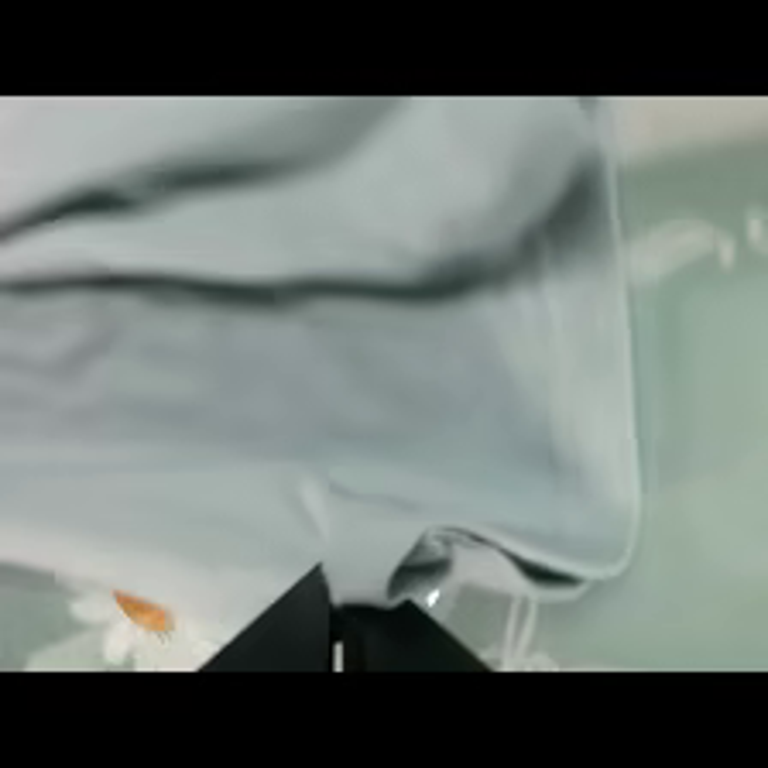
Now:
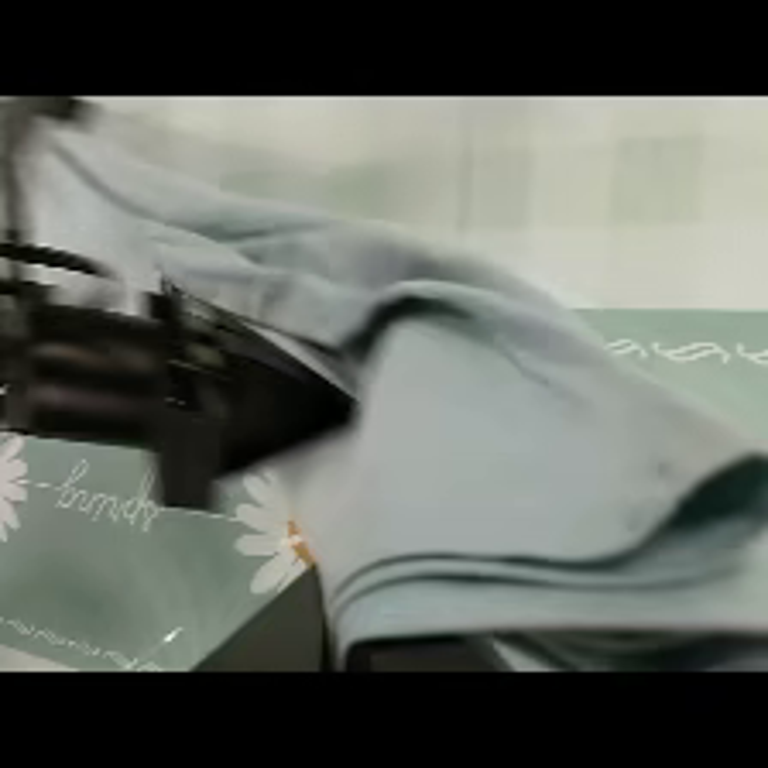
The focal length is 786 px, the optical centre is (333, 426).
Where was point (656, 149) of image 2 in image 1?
out of view
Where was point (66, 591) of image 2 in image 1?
out of view
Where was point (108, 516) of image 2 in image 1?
out of view
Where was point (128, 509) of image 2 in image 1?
out of view
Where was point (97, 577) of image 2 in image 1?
out of view
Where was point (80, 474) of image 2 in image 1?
out of view
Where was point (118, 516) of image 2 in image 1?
out of view
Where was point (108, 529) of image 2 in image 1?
out of view
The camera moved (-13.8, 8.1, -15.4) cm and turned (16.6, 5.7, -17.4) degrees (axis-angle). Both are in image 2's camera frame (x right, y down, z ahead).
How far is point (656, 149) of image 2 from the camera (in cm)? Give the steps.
Match in image 1: out of view, so can't triangulate
Depth by eye ≈ 37.9 cm
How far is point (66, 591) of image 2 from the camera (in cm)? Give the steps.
Match in image 1: out of view, so can't triangulate
Depth by eye ≈ 59.1 cm
